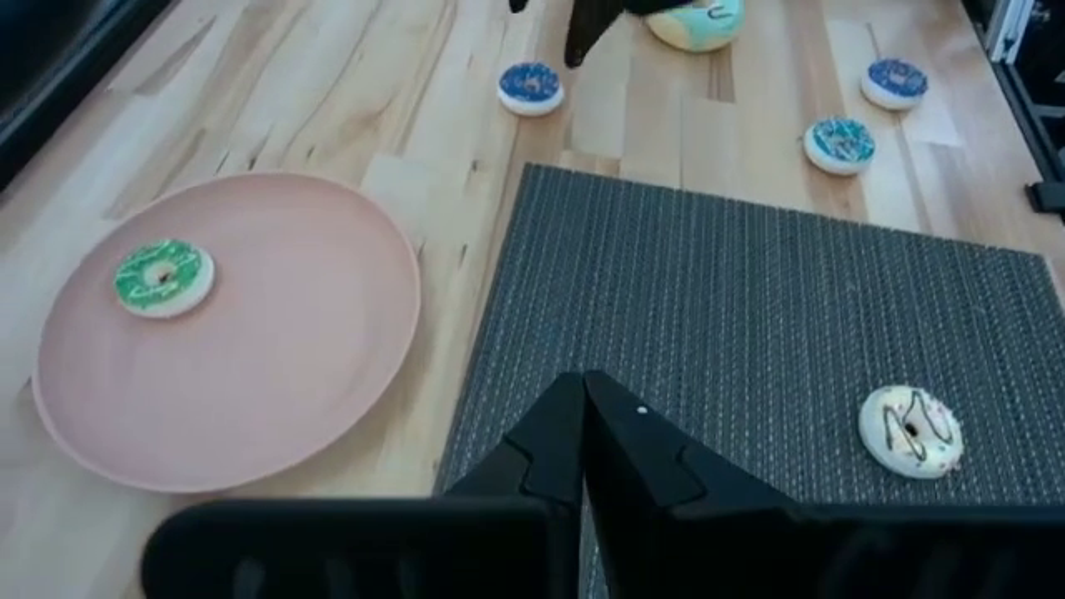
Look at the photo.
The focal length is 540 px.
<question>Moving the blue donut @ (530,77) and the cream donut @ (907,425) only sideways so that one eclipses the other as seen from the camera, which gets eclipsed, the blue donut @ (530,77) or the cream donut @ (907,425)?</question>
<answer>The blue donut.</answer>
<question>Which sideways nudge to the cream donut @ (907,425) is the risky one with the blue donut @ (530,77) nearby, right or left from the camera's view?</question>
<answer>Left.</answer>
<question>In a mirror-image copy of this picture, where would the blue donut @ (530,77) be relative to the cream donut @ (907,425): left or right?</question>
<answer>Right.</answer>
